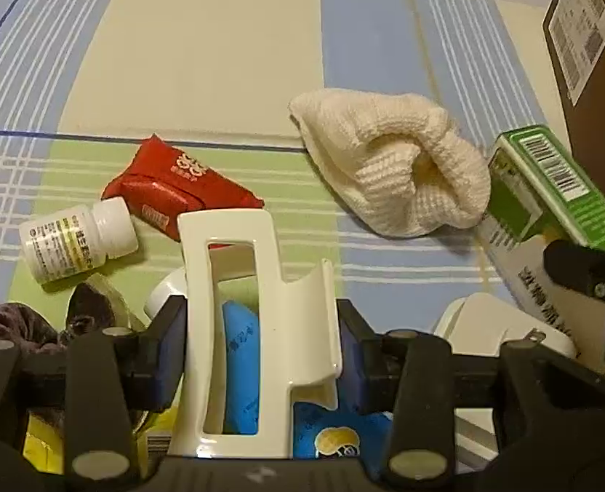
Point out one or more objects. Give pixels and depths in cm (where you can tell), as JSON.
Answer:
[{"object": "white plug adapter", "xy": [483, 333], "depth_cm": 20.4}, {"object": "white knitted sock", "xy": [392, 166], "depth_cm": 22.7}, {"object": "checked tablecloth", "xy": [203, 42], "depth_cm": 31.7}, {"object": "red packet", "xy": [177, 180], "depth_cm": 23.3}, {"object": "dark scrunchie", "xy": [21, 333]}, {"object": "blue tube", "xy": [241, 370]}]

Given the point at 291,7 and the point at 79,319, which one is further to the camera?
the point at 291,7

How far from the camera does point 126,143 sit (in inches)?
10.55

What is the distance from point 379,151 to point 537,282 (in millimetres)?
92

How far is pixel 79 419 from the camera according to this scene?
0.233 ft

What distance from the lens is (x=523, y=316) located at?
0.210 meters

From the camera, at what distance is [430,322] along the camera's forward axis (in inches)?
9.40

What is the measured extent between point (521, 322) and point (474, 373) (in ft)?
0.400

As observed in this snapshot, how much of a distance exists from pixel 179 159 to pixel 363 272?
9.9 cm

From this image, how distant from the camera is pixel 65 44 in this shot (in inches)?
11.87

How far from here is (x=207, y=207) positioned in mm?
233

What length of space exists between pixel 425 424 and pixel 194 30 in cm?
30.7

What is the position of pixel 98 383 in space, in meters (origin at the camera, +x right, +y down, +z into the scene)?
(-0.033, 0.023, 0.082)

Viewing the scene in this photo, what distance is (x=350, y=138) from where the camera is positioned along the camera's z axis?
0.750 feet

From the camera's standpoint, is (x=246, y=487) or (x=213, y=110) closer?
(x=246, y=487)

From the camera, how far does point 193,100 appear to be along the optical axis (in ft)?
0.949

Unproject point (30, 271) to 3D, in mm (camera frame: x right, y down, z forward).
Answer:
(-121, 14, 223)

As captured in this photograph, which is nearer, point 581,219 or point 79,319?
point 79,319
